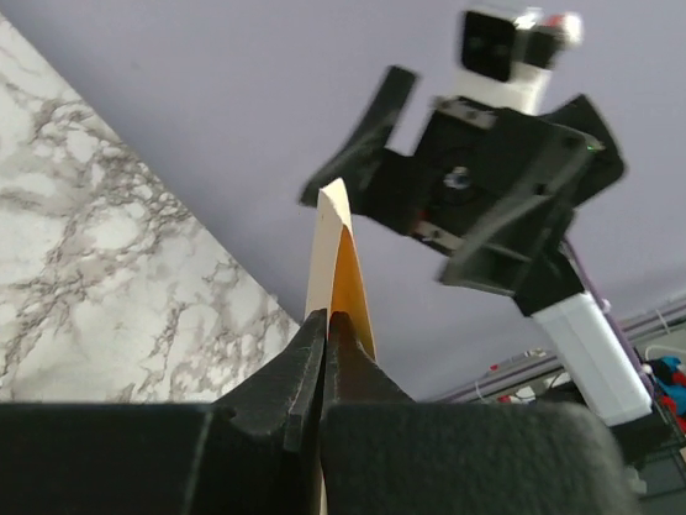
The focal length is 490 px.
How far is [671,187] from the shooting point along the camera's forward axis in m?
0.679

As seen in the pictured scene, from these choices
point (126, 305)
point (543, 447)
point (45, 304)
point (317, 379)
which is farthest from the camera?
point (126, 305)

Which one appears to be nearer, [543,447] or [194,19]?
[543,447]

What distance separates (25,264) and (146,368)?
16.6 centimetres

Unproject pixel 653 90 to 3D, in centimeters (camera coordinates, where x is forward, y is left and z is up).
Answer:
(61.2, -40.1, 21.5)

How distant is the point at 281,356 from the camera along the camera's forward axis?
0.346ft

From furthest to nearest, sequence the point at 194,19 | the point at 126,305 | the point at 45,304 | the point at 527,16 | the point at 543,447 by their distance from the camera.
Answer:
the point at 194,19
the point at 126,305
the point at 45,304
the point at 527,16
the point at 543,447

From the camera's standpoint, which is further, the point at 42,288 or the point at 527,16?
the point at 42,288

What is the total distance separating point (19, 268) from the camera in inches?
19.06

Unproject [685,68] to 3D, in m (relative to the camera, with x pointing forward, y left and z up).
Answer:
(0.593, -0.430, 0.237)

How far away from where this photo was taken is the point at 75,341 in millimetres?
498

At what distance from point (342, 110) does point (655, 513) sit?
233.9 cm

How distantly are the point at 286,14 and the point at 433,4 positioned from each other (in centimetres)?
18.5

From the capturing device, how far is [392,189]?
1.083 ft

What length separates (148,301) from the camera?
60.2cm

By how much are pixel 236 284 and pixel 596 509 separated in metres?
0.756

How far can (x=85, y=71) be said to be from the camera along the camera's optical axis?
2.218 ft

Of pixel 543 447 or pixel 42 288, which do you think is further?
pixel 42 288

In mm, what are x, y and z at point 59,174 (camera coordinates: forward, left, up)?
(579, 338, 99)

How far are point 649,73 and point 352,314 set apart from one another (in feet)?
2.138

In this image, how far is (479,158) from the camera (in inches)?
11.90

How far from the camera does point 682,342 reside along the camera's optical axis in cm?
78.3

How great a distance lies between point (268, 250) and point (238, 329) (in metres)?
0.155
